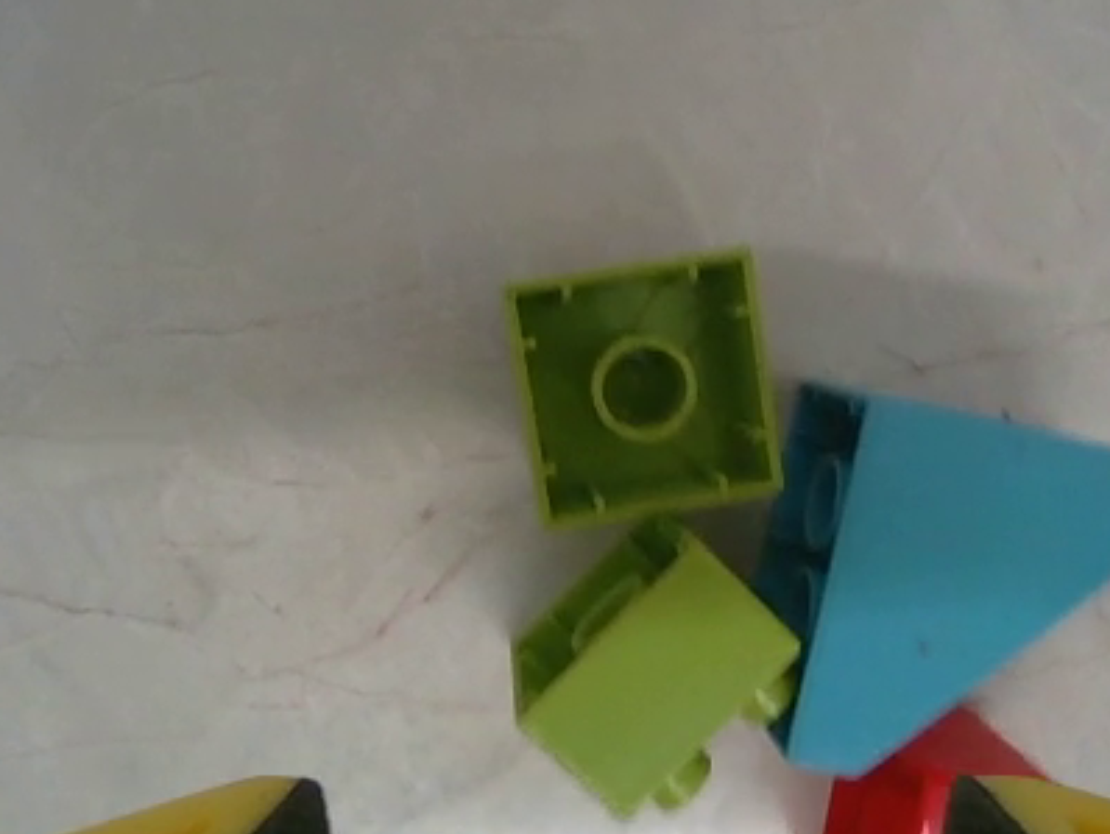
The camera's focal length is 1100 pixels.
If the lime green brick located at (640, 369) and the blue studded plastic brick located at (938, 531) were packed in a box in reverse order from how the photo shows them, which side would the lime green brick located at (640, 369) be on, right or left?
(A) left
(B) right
B
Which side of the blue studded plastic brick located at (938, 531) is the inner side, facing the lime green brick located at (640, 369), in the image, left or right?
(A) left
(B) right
A
